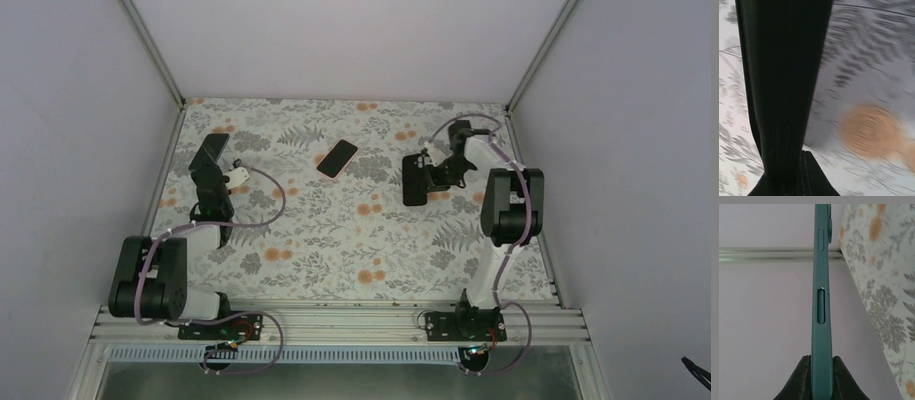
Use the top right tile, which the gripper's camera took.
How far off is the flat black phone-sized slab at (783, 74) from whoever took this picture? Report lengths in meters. 0.048 meters
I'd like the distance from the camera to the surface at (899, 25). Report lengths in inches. 4.1 inches
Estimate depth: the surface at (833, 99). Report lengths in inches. 5.0 inches
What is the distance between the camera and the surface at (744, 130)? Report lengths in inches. 6.2 inches
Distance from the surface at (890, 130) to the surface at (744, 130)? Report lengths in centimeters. 12.1 centimeters
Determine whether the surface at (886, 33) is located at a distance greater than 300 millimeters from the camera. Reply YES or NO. NO
